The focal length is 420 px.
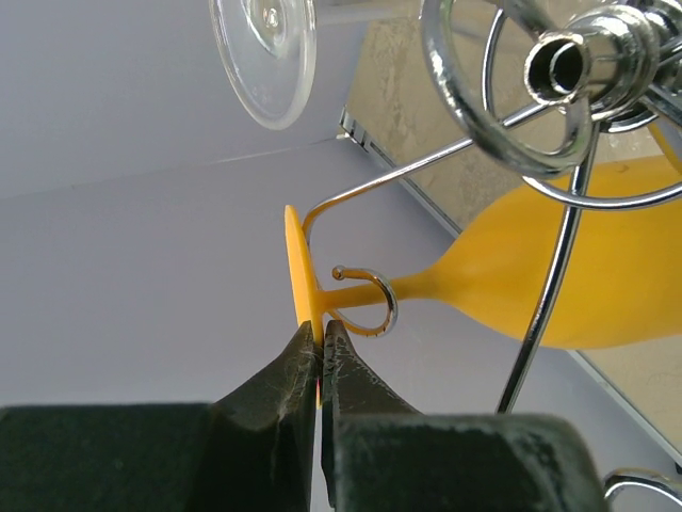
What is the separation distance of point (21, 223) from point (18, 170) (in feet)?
0.194

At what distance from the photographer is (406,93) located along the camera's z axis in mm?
543

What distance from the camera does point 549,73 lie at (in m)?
0.071

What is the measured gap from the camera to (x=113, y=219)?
0.489 m

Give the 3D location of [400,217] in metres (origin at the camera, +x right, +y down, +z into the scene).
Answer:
(0.080, -0.063, 0.617)

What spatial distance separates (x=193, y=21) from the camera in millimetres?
449

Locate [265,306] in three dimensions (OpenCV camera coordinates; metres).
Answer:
(-0.090, 0.052, 0.464)

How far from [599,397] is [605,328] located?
0.405 meters

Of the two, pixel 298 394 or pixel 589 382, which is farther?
pixel 589 382

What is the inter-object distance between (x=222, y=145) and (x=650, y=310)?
55.6 cm

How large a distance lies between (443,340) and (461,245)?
34.9 centimetres

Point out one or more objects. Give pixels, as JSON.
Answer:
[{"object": "clear glass", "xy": [268, 54]}, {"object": "wine glass rack", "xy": [554, 289]}]

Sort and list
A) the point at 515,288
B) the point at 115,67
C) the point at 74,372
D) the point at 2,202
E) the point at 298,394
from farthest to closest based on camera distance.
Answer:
the point at 2,202, the point at 115,67, the point at 74,372, the point at 515,288, the point at 298,394

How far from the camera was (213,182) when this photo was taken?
1.875 feet

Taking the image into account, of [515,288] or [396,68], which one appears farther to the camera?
[396,68]

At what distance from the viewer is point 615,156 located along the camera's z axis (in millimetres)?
368

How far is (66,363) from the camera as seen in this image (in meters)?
0.373

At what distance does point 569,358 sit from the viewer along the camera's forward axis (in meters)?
0.502
